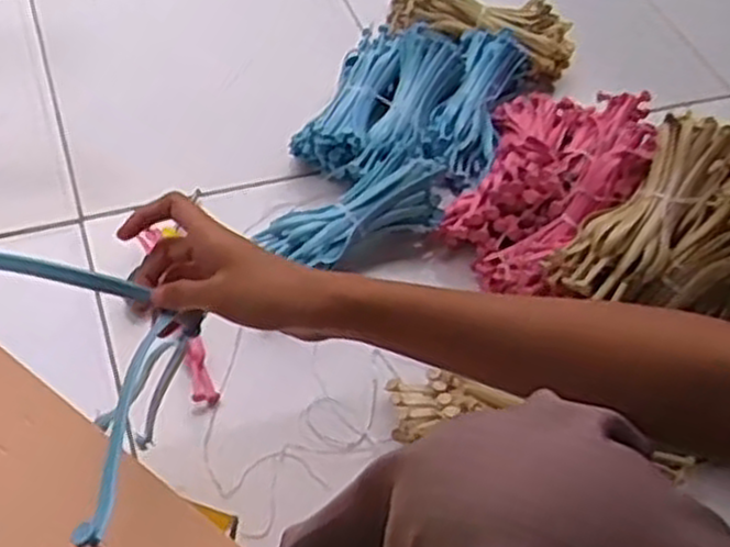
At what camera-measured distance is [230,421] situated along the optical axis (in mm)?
743

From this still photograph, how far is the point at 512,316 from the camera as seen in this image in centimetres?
45.2

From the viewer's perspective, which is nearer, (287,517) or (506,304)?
(506,304)

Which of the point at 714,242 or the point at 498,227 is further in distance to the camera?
the point at 498,227

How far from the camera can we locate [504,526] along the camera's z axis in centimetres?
32.6

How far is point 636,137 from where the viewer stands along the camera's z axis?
2.624 feet

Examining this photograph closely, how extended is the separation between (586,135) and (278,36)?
0.46 metres

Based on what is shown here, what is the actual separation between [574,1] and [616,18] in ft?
0.25

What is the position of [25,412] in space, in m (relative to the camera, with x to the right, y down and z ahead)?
(-0.195, 0.081, 0.467)

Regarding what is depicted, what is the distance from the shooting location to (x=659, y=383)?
42.3 centimetres

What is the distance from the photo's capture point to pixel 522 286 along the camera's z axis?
30.83 inches

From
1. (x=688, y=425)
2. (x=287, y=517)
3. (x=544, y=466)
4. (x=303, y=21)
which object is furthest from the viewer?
(x=303, y=21)

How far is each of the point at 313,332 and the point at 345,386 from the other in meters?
0.30

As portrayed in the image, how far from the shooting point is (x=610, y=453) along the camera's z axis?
35.1 centimetres

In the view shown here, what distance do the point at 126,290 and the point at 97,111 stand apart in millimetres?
789

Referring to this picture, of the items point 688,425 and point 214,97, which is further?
point 214,97

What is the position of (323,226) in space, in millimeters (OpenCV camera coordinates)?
(-41, -45, 817)

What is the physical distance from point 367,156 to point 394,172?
6.0 cm

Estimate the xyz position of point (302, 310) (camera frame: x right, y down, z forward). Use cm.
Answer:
(-3.4, 2.0, 46.2)

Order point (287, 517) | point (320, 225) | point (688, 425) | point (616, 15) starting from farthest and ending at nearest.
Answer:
point (616, 15)
point (320, 225)
point (287, 517)
point (688, 425)

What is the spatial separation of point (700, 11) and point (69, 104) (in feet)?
3.15

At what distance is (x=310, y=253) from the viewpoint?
2.618 ft

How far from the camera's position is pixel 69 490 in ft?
1.50
